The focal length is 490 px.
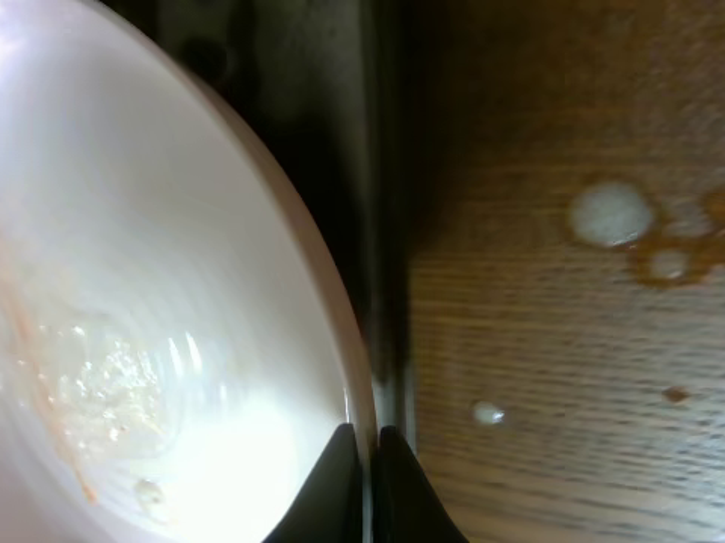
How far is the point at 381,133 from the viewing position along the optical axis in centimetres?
10.9

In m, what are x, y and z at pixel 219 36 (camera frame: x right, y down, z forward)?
(-0.034, -0.056, 0.116)

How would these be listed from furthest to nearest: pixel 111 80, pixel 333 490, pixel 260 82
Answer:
pixel 260 82 > pixel 111 80 > pixel 333 490

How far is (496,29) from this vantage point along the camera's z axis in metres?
0.097

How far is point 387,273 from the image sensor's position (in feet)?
0.390

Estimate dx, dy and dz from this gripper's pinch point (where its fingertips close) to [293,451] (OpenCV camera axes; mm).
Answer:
(-15, 2, 6)

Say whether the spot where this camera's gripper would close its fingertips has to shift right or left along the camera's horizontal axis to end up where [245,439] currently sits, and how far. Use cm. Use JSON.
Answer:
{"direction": "left", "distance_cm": 2.5}

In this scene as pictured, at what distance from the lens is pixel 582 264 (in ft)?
0.341

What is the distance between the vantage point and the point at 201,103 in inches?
3.46

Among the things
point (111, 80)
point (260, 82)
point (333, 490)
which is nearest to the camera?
point (333, 490)

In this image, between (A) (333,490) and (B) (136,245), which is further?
(B) (136,245)

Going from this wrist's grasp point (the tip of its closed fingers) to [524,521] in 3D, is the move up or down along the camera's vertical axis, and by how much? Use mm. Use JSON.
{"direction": "down", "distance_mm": 32}

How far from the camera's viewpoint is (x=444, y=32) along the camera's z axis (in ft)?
0.330

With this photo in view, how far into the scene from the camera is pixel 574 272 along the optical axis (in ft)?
0.344

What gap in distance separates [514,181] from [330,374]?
0.056 m

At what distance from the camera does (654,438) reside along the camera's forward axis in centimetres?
10.9

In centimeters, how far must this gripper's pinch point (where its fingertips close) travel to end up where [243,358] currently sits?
3.0

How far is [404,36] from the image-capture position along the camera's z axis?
10.4 centimetres

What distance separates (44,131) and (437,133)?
8.2 centimetres

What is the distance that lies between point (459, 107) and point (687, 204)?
4.9 centimetres

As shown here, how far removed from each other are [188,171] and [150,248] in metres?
0.019

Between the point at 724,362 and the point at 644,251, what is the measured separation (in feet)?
0.093

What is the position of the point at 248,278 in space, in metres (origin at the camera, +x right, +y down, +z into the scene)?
(-0.021, 0.001, 0.093)

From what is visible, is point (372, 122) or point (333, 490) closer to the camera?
point (333, 490)

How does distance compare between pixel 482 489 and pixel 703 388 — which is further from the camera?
pixel 482 489

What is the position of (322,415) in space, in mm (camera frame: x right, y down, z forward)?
(-8, 28, 96)
